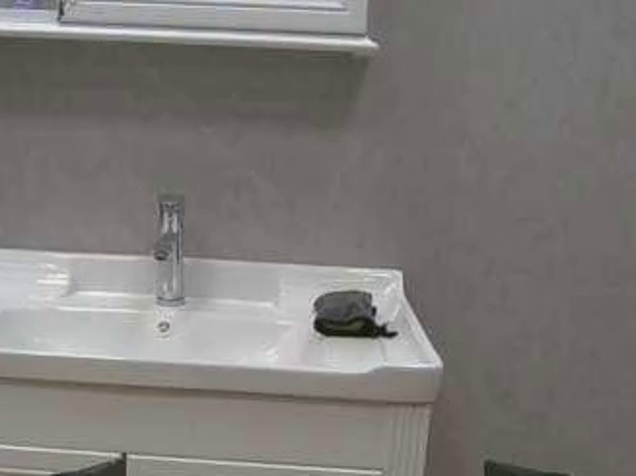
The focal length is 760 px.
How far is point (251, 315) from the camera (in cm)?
124.5
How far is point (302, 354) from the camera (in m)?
1.105
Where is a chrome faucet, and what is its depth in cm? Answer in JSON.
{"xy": [168, 251], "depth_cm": 117.0}
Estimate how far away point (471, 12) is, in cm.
119.1
